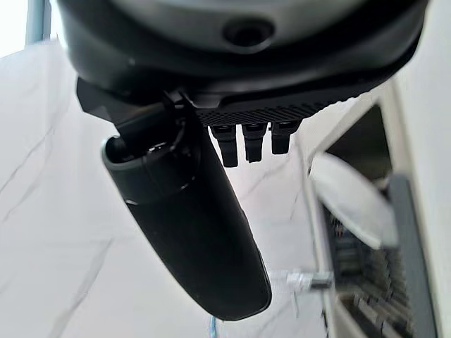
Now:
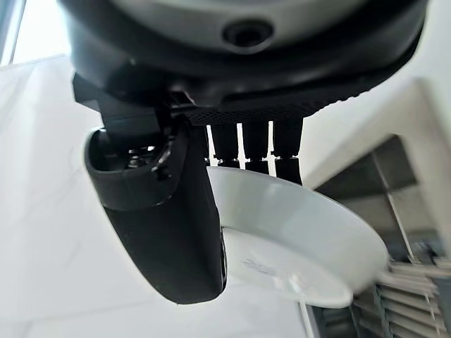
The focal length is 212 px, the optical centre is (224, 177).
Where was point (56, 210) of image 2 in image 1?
hidden
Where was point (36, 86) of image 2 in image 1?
hidden
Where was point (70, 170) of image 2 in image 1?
hidden
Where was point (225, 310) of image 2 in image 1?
[261, 238]
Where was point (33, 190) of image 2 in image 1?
hidden
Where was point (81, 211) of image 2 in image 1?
hidden
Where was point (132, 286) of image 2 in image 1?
hidden
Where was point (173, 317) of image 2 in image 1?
hidden
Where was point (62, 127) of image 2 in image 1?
hidden
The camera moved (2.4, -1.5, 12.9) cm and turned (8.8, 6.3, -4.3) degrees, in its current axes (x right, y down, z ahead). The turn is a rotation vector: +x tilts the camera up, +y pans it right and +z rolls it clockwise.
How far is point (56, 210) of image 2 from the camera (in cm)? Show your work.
Match in image 1: hidden, so can't triangulate
Depth by eye ~ 57.0 cm
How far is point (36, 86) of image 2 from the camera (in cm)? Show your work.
Match in image 1: hidden, so can't triangulate
Depth by eye ~ 70.5 cm
